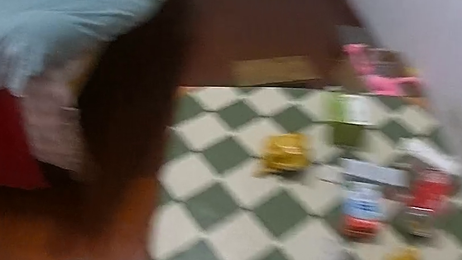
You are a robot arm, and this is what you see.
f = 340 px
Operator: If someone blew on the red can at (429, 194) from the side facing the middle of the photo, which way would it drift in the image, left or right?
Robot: Right.
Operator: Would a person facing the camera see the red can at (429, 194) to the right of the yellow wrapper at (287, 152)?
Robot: No.
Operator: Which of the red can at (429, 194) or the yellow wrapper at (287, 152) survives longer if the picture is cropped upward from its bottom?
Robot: The yellow wrapper.
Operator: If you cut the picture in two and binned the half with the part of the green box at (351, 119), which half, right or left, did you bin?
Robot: Right.
